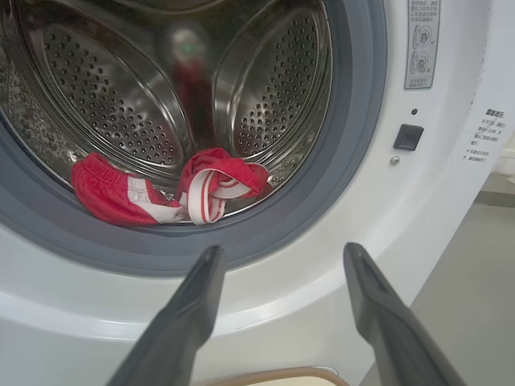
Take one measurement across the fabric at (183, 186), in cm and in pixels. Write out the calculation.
True size ~ 19.2 cm
Endpoints: (75, 191), (265, 184)
Apparent size = sqrt((265 - 75)**2 + (191 - 184)**2) = 190 px
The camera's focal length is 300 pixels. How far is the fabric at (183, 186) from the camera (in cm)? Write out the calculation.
Distance = focal length * true size / apparent size = 300 * 19.2 / 190 = 30.3 cm
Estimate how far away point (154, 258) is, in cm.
28.8
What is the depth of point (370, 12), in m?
0.199
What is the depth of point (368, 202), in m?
0.296
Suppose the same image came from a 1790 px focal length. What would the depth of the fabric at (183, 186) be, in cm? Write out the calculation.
Distance = focal length * true size / apparent size = 1790 * 19.2 / 190 = 180.9 cm
